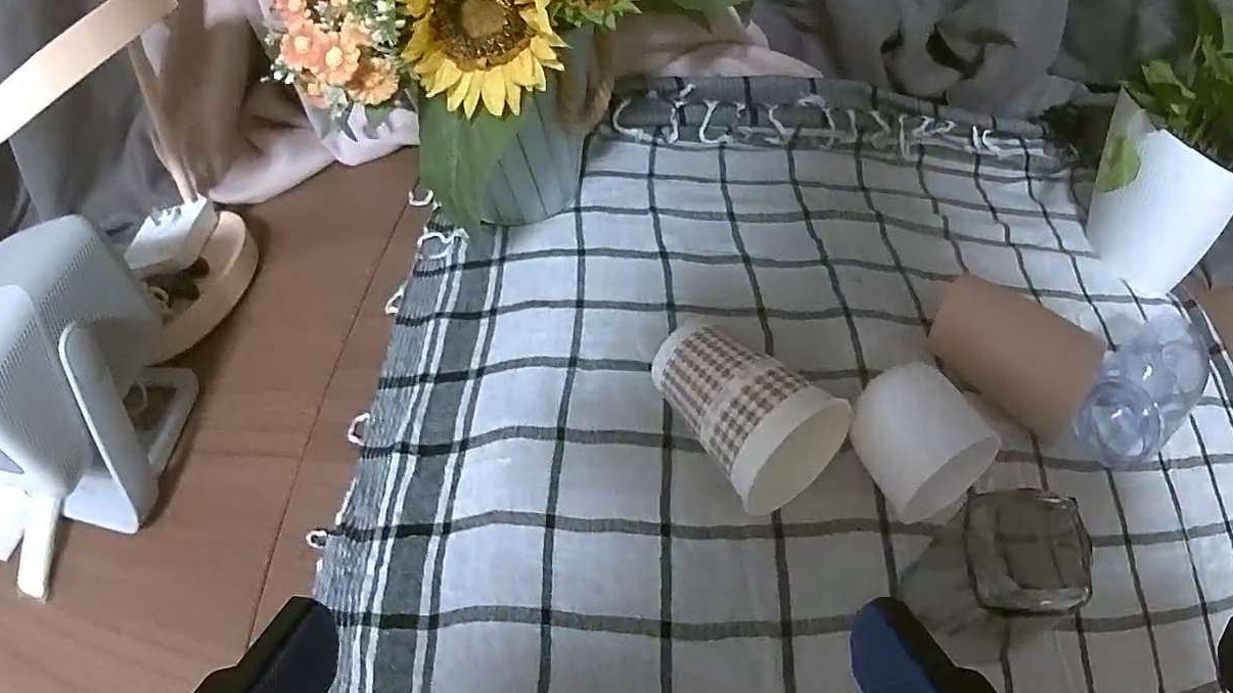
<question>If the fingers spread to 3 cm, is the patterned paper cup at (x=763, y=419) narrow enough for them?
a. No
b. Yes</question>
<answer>a</answer>
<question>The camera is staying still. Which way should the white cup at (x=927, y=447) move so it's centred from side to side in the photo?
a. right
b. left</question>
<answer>b</answer>
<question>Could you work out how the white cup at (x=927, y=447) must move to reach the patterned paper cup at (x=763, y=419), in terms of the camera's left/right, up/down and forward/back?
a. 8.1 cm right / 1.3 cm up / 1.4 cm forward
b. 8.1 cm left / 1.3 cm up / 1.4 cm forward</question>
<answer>b</answer>
